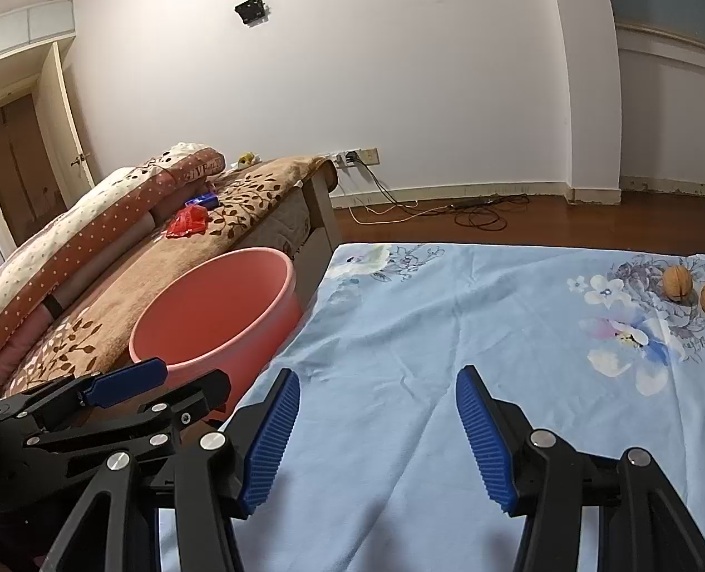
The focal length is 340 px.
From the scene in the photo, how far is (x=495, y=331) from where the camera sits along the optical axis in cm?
28.2

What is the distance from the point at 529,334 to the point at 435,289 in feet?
0.364

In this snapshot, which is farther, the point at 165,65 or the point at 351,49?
the point at 165,65

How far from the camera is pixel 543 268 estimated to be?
31.9 cm

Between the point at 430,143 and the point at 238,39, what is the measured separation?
125.2cm

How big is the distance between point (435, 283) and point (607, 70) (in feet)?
5.063

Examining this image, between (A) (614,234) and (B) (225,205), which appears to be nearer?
(B) (225,205)

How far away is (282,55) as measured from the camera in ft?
4.938

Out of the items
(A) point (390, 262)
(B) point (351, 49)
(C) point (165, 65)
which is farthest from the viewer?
(C) point (165, 65)

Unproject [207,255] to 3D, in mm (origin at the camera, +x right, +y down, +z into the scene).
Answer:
(-274, -56, 606)

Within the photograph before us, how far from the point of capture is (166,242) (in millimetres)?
642

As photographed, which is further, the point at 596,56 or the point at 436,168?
the point at 436,168

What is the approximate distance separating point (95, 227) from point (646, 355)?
35.06 inches

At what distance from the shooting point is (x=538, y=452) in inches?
2.62

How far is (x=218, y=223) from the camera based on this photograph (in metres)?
0.684

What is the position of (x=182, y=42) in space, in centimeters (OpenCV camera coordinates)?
(-109.7, -150.2, 153.4)

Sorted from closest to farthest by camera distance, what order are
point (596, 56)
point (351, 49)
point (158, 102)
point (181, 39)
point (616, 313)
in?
point (616, 313)
point (596, 56)
point (351, 49)
point (181, 39)
point (158, 102)

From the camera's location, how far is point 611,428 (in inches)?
6.77

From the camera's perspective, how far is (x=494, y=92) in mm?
1346

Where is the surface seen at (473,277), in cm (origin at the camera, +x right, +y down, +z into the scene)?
(12.7, -0.9, 34.4)

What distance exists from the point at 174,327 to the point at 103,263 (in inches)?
14.38

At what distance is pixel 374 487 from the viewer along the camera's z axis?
0.197m

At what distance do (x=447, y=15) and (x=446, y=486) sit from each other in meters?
1.749
